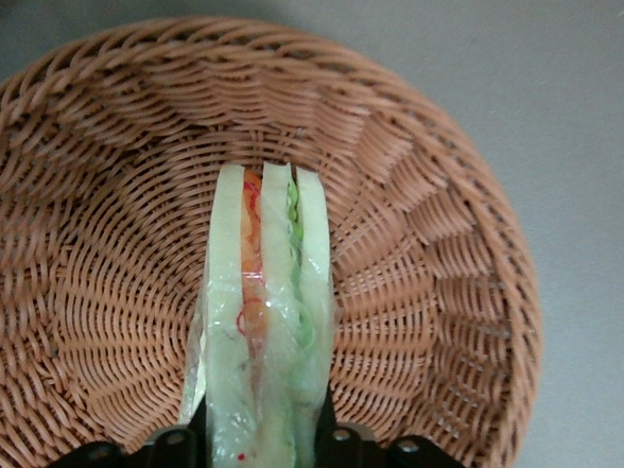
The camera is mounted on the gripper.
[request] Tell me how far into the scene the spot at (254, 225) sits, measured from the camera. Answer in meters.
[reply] 0.167m.
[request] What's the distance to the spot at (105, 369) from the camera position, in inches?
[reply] Depth: 9.3in.
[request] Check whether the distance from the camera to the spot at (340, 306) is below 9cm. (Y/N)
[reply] N
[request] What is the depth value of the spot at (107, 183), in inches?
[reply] Roughly 8.6in.
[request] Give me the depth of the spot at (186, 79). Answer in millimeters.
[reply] About 178mm from the camera.
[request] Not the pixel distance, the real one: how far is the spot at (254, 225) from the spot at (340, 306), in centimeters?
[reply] ~8.0cm
